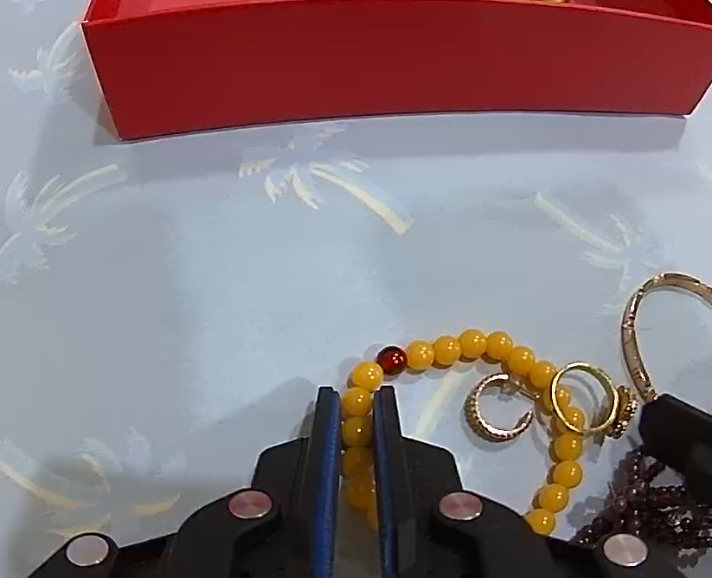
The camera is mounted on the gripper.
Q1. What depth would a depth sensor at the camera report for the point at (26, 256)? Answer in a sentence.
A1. The camera sees the point at (26, 256) at a depth of 0.140 m.

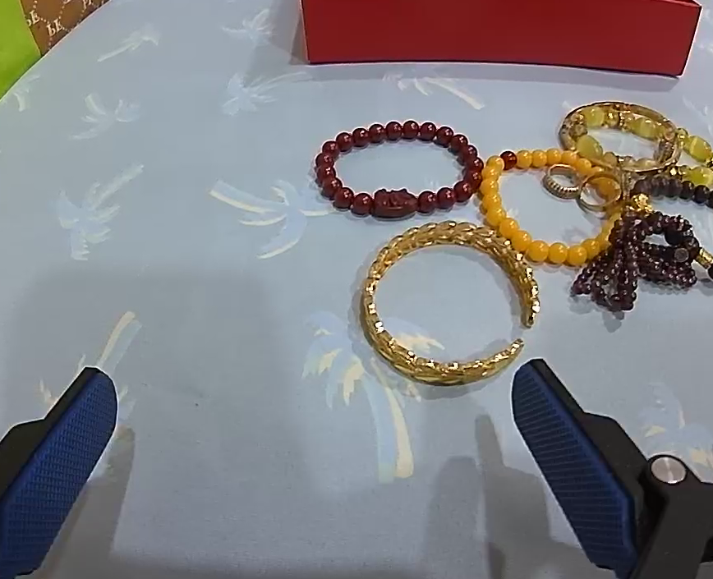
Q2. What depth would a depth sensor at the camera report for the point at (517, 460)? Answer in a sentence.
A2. The camera sees the point at (517, 460) at a depth of 0.130 m.

